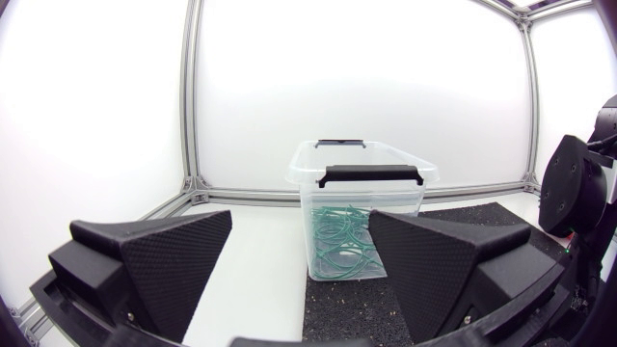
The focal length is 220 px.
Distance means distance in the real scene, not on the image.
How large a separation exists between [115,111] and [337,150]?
50.7 cm

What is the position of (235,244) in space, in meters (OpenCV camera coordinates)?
(-0.130, 0.177, 0.406)

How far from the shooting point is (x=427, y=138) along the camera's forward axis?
591 millimetres

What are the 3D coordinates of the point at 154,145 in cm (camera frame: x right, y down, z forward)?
(-37.0, -3.1, 47.1)

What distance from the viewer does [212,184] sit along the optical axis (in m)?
0.66

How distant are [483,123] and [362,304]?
72.6cm

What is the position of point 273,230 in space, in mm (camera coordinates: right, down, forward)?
(-59, 166, 470)

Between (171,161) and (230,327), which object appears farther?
(171,161)

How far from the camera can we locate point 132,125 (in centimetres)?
38.5

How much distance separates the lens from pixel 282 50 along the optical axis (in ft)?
1.88

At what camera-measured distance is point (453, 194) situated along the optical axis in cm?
57.1

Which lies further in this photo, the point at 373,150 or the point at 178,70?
the point at 178,70

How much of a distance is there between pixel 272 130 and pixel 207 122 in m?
0.21

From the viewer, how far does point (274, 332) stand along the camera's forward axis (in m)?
0.20

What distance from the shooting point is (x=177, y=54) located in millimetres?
532

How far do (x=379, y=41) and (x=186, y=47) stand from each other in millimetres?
583

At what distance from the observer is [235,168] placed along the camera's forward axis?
0.65 metres

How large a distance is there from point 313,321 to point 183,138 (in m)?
0.59

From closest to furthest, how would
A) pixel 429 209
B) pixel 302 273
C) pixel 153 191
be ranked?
pixel 302 273 < pixel 153 191 < pixel 429 209

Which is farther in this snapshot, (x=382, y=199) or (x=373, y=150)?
(x=373, y=150)

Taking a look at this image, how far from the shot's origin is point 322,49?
566 mm

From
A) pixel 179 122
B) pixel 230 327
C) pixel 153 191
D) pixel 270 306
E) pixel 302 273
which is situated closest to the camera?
pixel 230 327

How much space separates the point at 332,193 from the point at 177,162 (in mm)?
524
